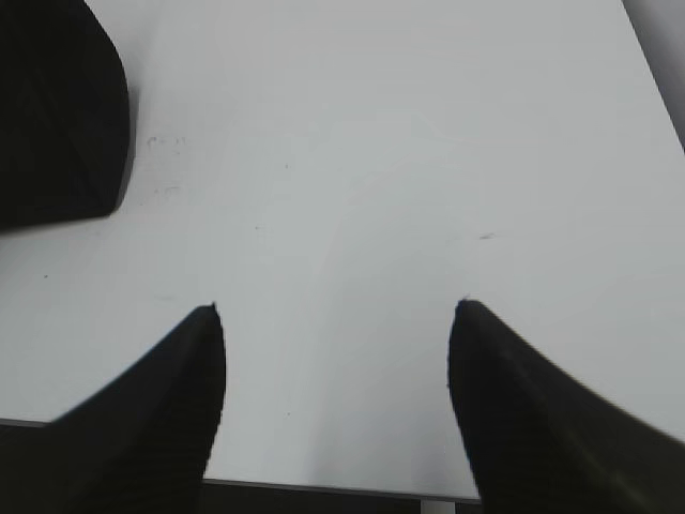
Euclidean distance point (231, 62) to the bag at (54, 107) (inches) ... 7.6
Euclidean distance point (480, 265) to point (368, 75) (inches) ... 8.3
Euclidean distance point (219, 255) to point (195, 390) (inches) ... 11.1
